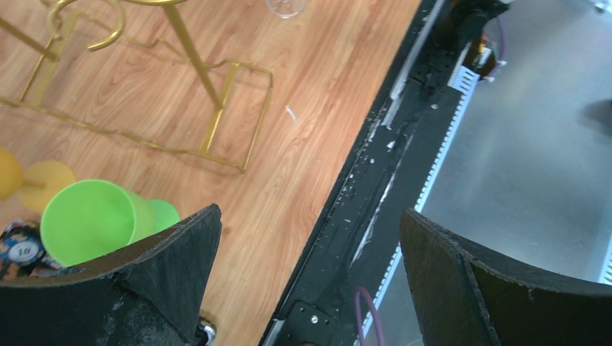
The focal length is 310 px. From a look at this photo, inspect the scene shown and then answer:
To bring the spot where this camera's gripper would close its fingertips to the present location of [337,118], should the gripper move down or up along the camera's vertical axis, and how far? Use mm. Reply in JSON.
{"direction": "up", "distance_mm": 111}

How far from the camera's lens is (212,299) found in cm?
44.6

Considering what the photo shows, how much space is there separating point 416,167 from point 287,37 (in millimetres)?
306

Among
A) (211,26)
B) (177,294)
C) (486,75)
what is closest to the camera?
(177,294)

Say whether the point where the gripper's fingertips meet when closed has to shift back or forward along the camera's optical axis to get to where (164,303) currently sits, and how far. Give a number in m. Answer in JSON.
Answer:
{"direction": "back", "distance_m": 0.058}

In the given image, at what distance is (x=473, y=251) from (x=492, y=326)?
0.023 meters

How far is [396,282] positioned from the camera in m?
0.482

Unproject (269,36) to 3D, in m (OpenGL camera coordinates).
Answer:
(-0.070, 0.233, -0.519)

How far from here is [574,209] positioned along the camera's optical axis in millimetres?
544

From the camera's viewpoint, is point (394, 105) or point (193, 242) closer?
point (193, 242)

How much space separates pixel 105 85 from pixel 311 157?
33.4 centimetres

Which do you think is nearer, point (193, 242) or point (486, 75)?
point (193, 242)

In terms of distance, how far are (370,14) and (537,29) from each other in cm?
33.3

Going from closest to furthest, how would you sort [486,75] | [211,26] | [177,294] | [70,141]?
1. [177,294]
2. [70,141]
3. [211,26]
4. [486,75]

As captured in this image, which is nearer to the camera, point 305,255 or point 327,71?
point 305,255

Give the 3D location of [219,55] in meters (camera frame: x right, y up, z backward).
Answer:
(-0.149, 0.194, -0.502)

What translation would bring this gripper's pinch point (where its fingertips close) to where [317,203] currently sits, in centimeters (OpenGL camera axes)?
(1.0, -2.6, -33.8)

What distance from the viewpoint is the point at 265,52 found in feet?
1.685

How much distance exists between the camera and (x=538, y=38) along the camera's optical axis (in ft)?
1.939

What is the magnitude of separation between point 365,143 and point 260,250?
23.8cm

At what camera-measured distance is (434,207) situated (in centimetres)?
51.0

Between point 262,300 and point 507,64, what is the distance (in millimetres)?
595

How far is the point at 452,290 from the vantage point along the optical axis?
0.093 metres

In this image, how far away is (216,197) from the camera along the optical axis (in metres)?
0.468

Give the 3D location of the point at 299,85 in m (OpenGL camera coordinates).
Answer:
(-0.021, 0.149, -0.513)

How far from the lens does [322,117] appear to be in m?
0.510

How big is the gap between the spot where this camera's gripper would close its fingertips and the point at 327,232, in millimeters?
340
